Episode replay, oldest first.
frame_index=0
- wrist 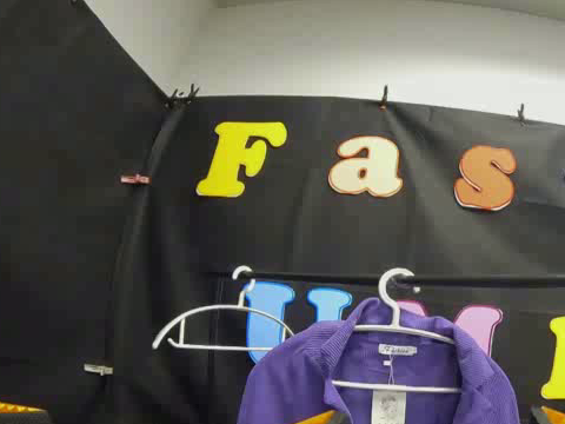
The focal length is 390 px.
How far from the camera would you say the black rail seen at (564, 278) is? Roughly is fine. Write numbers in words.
Thirty-three centimetres
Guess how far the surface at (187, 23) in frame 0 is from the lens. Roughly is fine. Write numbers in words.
One hundred ninety-eight centimetres
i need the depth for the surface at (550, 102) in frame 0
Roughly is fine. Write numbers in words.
One hundred thirty-six centimetres
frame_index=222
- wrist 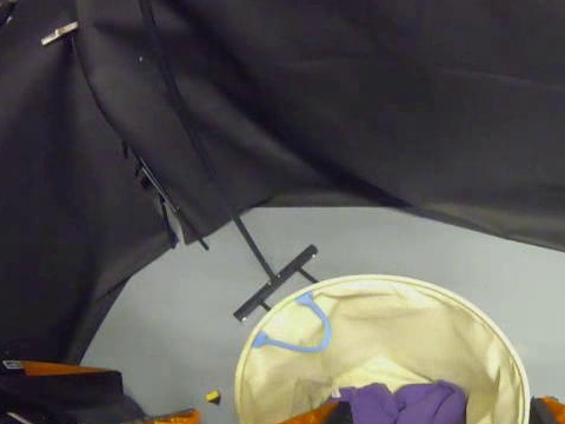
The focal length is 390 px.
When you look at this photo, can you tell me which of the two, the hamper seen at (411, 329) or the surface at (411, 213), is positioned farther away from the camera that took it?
The surface at (411, 213)
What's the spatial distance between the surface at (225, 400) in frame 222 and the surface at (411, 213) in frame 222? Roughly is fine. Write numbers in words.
Seventy-seven centimetres
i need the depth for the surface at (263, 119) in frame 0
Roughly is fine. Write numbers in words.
One hundred thirty-three centimetres
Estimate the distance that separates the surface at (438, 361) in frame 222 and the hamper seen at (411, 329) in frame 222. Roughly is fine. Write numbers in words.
Ten centimetres
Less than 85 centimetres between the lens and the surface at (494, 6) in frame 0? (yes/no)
No
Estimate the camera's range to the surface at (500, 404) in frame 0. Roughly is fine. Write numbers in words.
Forty centimetres
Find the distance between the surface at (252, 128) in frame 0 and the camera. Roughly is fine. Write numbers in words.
One hundred thirty-one centimetres
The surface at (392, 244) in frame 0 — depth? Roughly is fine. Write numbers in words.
One hundred five centimetres
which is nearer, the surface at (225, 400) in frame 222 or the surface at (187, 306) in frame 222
The surface at (225, 400) in frame 222
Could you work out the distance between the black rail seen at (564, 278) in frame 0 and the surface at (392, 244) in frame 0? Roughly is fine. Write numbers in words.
Seventy-two centimetres
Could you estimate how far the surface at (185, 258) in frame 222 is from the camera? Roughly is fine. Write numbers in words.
One hundred twenty-four centimetres
